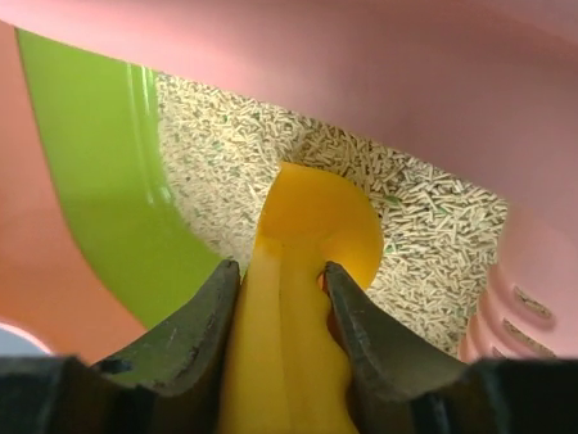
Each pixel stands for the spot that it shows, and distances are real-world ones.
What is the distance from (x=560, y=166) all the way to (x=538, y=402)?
0.073 meters

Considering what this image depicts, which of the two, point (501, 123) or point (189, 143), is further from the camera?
point (189, 143)

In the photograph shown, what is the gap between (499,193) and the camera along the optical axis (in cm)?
10.2

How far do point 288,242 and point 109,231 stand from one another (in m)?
0.253

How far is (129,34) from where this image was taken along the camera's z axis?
0.374ft

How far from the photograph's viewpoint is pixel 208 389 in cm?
8.0

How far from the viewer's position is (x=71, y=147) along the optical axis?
0.331 meters

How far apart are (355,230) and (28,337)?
9.09 inches

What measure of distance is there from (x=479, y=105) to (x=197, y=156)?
268 millimetres

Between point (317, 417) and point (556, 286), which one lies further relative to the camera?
point (556, 286)

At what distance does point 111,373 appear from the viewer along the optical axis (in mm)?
73

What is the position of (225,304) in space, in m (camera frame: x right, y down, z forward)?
(-0.014, 0.019, 0.110)

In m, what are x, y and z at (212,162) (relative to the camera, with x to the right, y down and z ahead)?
(-0.051, -0.036, 0.337)

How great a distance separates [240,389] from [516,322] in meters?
0.088

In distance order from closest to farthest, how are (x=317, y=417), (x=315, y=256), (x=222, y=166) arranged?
(x=317, y=417)
(x=315, y=256)
(x=222, y=166)

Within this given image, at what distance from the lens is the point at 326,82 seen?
106mm

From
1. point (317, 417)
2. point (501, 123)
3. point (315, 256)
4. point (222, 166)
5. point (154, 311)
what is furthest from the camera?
point (154, 311)

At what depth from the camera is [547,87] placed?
0.315 ft

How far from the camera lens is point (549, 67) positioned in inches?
3.85

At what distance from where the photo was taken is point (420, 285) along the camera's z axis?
9.68 inches

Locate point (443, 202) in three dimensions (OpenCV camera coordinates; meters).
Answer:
(0.066, -0.006, 0.214)

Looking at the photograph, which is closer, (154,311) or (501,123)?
(501,123)
